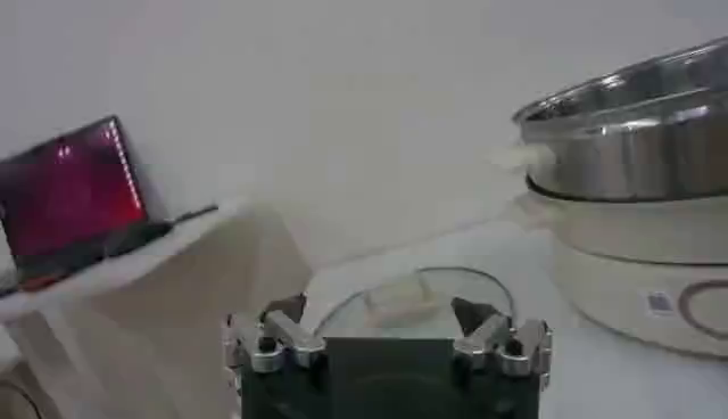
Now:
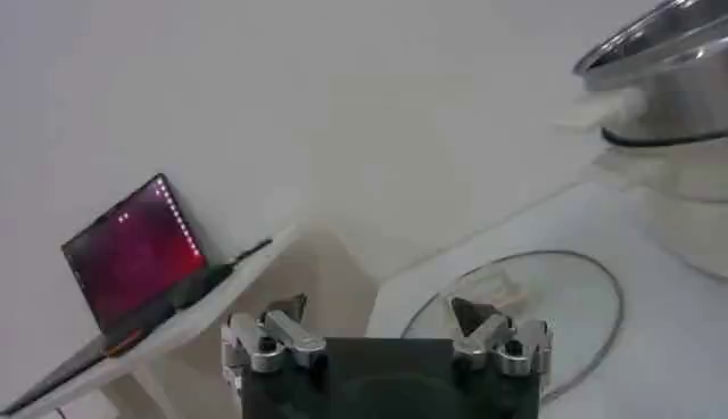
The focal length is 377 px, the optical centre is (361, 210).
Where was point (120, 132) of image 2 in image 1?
[78, 64]
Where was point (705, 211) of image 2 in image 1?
[585, 260]
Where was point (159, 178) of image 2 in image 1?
[112, 121]
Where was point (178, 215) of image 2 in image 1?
[125, 163]
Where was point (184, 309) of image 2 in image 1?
[114, 258]
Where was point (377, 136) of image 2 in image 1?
[340, 130]
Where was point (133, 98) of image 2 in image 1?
[100, 32]
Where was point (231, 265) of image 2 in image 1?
[171, 224]
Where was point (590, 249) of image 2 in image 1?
[502, 275]
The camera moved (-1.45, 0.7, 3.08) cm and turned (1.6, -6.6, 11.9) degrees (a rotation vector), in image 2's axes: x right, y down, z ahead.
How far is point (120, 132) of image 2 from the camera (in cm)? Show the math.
In image 1: (78, 64)
Lens distortion: small
Corrected for the turn = (78, 64) rotated by (-1.6, 6.6, -11.9) degrees = (122, 138)
Disparity in y = 138 − 132 = 6 px, too small to triangulate
Depth by eye ≈ 83.0 cm
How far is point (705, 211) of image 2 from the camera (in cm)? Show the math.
In image 1: (585, 260)
Lens distortion: small
Corrected for the turn = (585, 260) rotated by (-1.6, 6.6, -11.9) degrees = (656, 219)
Disparity in x = 656 − 705 = -49 px
Pixels from centre = 656 − 361 = 295 px
Depth = (focal length × move right − pixels from centre × move ahead) / disparity = (377 × (-1.45) − 295 × 3.08) / (-49) = (-546.65 − 908.6) / (-49) = -1455.25 / (-49) = 29.7 cm
